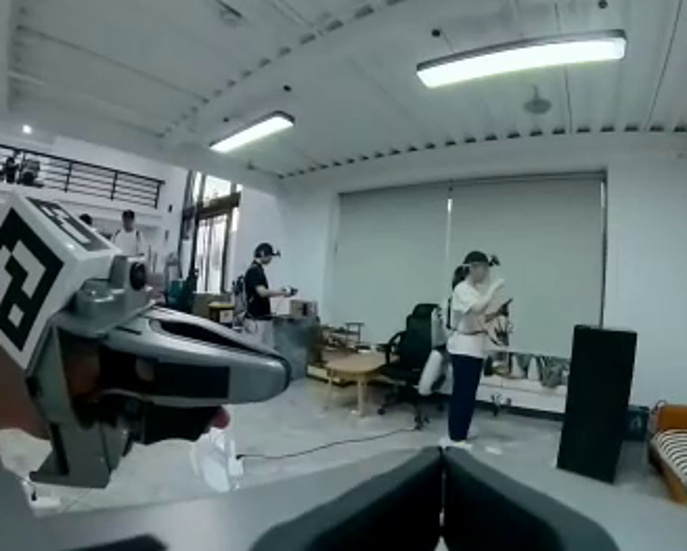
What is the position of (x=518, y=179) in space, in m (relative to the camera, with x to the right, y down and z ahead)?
(1.925, -1.145, 3.143)

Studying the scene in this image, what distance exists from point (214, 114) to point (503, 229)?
331.0 centimetres

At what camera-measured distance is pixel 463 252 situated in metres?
3.508

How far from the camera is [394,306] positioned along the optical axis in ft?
13.315

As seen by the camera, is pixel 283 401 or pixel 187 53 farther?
pixel 283 401

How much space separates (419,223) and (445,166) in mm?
779

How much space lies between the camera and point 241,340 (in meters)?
0.220

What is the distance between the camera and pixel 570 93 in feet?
6.463

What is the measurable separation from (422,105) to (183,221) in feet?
21.375

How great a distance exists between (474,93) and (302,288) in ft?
11.749

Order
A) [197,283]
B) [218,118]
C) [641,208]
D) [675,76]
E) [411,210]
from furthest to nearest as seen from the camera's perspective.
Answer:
1. [197,283]
2. [411,210]
3. [218,118]
4. [641,208]
5. [675,76]

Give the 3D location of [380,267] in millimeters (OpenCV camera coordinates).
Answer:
(482, -115, 4260)

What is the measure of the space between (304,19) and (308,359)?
386.0 centimetres

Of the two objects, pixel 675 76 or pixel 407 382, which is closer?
pixel 675 76

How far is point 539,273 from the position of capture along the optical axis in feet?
9.580

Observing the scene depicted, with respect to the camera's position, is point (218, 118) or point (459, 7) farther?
point (218, 118)

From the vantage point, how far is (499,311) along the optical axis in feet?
7.181

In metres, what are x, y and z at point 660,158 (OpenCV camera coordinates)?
(2.962, -1.251, 1.978)

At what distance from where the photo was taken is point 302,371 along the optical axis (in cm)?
439.1

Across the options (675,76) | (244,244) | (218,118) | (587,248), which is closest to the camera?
(675,76)

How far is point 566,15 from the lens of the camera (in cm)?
128.7

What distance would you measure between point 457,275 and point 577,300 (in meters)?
1.510

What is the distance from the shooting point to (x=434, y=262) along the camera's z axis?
12.286 ft
